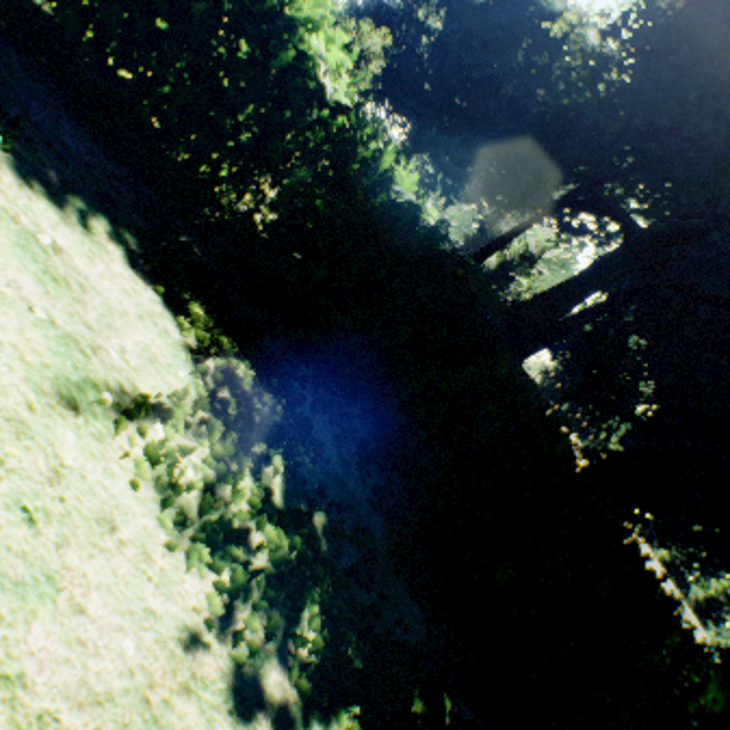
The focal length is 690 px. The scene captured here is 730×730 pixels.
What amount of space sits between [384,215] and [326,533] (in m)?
3.75

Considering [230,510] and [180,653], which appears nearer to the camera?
[180,653]

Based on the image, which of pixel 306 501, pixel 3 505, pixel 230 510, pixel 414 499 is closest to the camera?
pixel 3 505

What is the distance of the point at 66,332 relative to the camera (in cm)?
384

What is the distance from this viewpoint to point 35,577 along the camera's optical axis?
2754 millimetres

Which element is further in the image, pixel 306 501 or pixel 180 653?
pixel 306 501

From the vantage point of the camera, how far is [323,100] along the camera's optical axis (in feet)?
22.4

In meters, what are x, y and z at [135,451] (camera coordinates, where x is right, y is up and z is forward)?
(-1.24, -0.45, 3.88)

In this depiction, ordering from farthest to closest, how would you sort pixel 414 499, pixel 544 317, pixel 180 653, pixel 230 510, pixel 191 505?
1. pixel 544 317
2. pixel 414 499
3. pixel 230 510
4. pixel 191 505
5. pixel 180 653

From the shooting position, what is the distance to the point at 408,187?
7.93m

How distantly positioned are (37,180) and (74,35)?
1.96 meters

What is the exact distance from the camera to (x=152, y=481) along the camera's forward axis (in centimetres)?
388

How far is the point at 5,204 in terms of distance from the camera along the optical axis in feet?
12.9

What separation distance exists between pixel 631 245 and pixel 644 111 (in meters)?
7.57

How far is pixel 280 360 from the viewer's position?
7.61m

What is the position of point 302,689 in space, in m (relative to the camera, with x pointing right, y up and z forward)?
(-0.35, -1.81, 4.18)

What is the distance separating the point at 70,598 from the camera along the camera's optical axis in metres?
2.87

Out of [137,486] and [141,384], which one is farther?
[141,384]

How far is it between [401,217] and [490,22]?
55.8 meters

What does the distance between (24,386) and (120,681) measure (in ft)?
4.39

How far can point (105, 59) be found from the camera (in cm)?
585

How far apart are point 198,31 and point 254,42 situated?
1.71 ft

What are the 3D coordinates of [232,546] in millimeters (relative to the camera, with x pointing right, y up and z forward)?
(-763, -1031, 4195)
